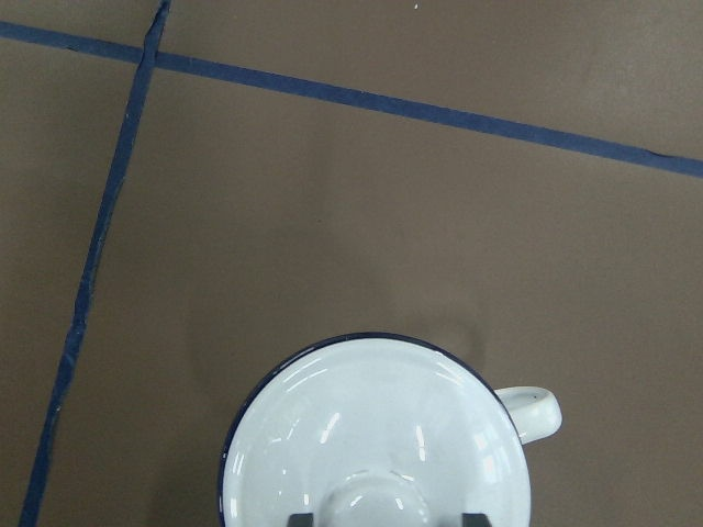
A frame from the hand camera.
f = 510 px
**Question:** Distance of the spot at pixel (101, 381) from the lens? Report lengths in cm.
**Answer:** about 28.2 centimeters

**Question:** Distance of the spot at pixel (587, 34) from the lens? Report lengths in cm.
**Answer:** about 29.5 centimeters

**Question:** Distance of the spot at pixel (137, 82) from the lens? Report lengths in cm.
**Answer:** about 29.6 centimeters

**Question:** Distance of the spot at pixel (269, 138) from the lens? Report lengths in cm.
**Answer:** about 29.2 centimeters

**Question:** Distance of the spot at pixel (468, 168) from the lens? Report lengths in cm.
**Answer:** about 28.9 centimeters

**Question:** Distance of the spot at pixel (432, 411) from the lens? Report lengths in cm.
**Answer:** about 18.4 centimeters

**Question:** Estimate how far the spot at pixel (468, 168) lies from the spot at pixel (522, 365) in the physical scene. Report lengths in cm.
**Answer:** about 11.3 centimeters

